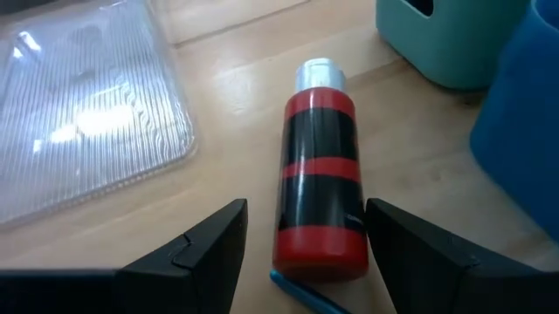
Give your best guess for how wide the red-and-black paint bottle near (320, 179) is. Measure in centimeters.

Around 2.9 centimeters.

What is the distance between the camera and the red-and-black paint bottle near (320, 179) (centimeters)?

Around 9.8 centimeters.

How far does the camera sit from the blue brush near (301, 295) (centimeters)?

Around 10.7 centimeters.

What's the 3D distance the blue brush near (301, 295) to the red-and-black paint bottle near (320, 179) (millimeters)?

Around 46 millimeters.

